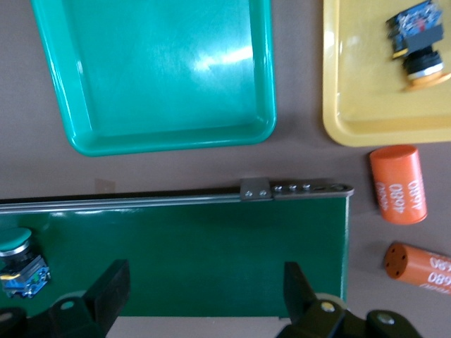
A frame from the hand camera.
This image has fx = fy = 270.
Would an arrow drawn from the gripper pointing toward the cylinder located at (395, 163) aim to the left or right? Right.
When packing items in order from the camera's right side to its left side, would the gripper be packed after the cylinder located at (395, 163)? Yes.
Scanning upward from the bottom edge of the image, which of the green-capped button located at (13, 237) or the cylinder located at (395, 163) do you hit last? The cylinder.
